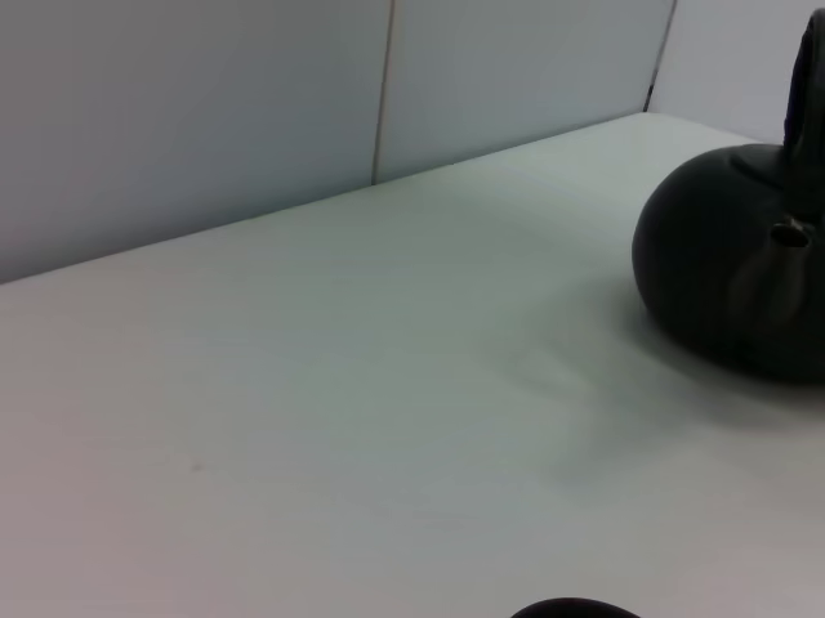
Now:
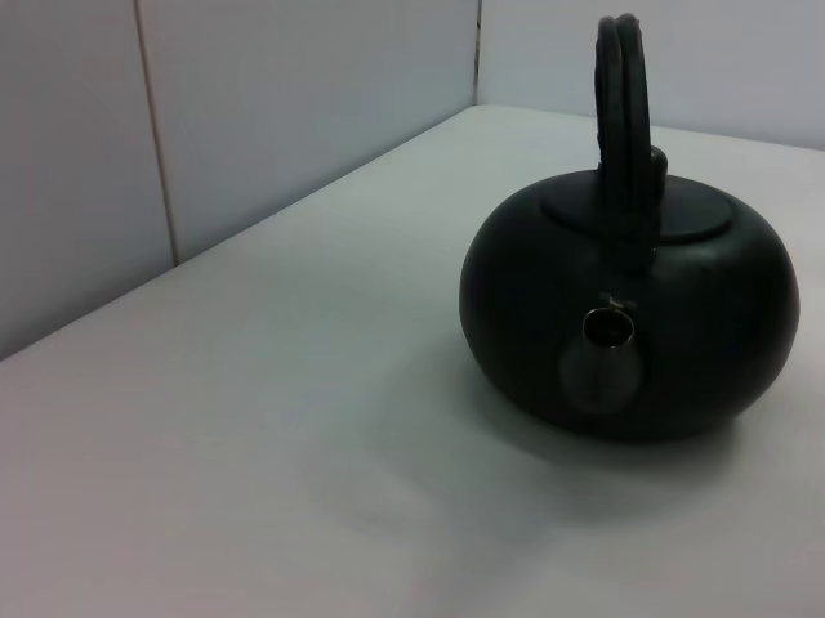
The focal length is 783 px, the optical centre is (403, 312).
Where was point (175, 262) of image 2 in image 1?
[373, 181]
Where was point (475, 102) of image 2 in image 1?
[646, 109]
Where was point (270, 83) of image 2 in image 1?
[481, 46]
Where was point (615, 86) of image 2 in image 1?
[822, 60]
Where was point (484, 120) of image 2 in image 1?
[654, 125]
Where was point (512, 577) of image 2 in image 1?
[654, 447]
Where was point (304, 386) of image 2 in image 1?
[482, 289]
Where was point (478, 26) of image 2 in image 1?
[666, 38]
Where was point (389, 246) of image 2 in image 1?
[560, 205]
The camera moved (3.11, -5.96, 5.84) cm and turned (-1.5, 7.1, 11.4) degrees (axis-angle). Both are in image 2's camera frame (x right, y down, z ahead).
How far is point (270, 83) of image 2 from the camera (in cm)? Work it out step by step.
Match in image 1: (481, 46)
Lens distortion: small
Without the rotation = (481, 46) rotated by (1.5, -7.1, -11.4) degrees = (328, 23)
Disparity in y = 23 − 83 = -60 px
Pixels from centre = 23 − 312 = -289 px
Depth = (focal length × move down − pixels from centre × move ahead) ÷ disparity = (783 × (-5.96) − (-289) × 5.84) ÷ (-60) = (-4666.68 − (-1687.76)) ÷ (-60) = -2978.92 ÷ (-60) = 49.6 cm
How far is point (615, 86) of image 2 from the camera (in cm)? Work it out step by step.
Match in image 1: (822, 60)
Lens distortion: small
Without the rotation = (822, 60) rotated by (1.5, -7.1, -11.4) degrees = (652, -15)
Disparity in y = -15 − 86 = -101 px
Pixels from centre = -15 − 312 = -327 px
Depth = (focal length × move down − pixels from centre × move ahead) ÷ disparity = (783 × (-5.96) − (-327) × 5.84) ÷ (-101) = (-4666.68 − (-1909.68)) ÷ (-101) = -2757 ÷ (-101) = 27.3 cm
